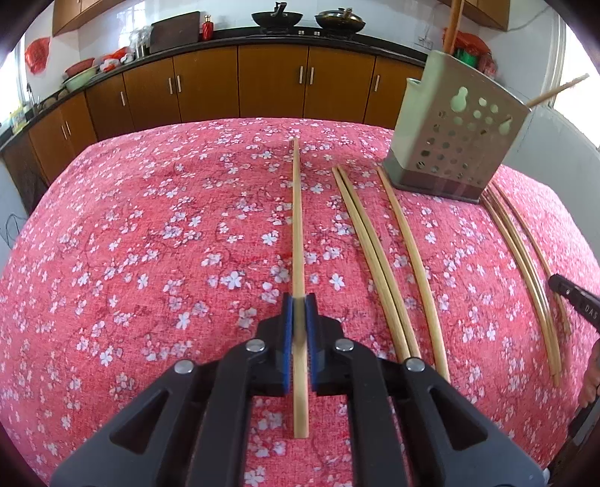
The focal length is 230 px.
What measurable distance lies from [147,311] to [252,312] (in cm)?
6.6

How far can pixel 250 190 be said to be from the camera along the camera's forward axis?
0.186 metres

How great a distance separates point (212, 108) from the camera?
1.124 meters

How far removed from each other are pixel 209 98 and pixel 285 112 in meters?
0.464

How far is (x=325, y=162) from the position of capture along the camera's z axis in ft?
0.738

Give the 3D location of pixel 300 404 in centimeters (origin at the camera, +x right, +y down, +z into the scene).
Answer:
(0.1, 7.7, 9.1)

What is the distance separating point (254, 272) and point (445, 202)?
0.203m

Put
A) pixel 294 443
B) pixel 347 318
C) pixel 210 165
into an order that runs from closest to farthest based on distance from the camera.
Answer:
1. pixel 294 443
2. pixel 347 318
3. pixel 210 165

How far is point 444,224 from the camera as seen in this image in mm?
182

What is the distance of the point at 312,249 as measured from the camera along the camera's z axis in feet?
0.505

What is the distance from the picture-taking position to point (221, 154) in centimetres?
22.0

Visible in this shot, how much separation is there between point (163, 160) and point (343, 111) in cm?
128.0

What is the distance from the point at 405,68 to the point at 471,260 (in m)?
1.377

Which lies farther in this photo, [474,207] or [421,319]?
[474,207]

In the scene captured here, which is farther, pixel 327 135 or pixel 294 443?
pixel 327 135

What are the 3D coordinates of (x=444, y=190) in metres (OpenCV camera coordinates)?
(0.156, -0.057, 0.209)

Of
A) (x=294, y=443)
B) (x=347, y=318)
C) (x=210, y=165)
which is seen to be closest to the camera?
(x=294, y=443)

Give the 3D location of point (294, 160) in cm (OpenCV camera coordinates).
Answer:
(-0.6, -8.2, 21.9)

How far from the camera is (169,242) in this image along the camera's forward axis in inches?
5.78

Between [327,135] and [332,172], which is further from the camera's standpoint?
[327,135]

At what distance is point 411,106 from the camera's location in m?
0.165

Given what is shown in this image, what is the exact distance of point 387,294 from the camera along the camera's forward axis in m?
0.131

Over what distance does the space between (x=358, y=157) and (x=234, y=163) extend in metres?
0.133
